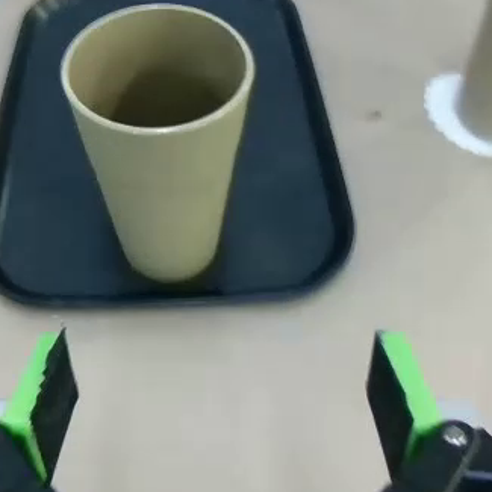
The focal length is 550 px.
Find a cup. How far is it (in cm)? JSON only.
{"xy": [156, 76], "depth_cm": 29.7}
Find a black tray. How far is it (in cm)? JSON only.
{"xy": [46, 246], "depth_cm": 36.8}
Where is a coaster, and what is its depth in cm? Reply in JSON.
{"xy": [442, 90], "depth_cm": 46.8}
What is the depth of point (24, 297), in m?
0.333
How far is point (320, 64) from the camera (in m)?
0.482
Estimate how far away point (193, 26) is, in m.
0.270
